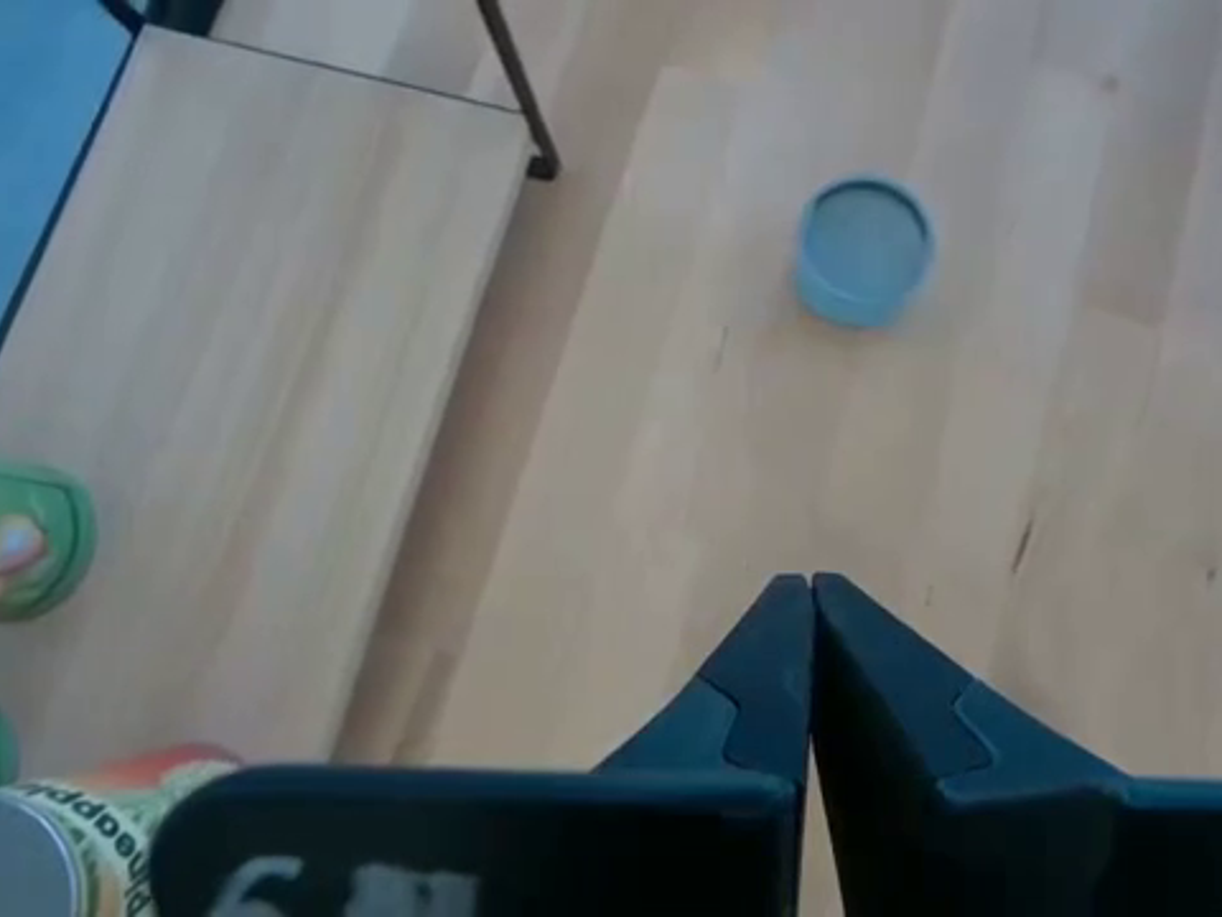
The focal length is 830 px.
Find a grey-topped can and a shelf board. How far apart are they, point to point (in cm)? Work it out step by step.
Grey-topped can: pixel (866, 250), depth ≈ 39.4 cm
Shelf board: pixel (215, 332), depth ≈ 36.4 cm
Difference in the image plane ≈ 29.8 cm
Depth difference = 39.4 − 36.4 = 3.0 cm
Distance = √(difference in the image plane² + depth difference²) = √(29.8² + 3.0²) = 30.0 cm
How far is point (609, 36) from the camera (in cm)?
44.2
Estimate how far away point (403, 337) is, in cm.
36.4
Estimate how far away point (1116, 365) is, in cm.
40.8
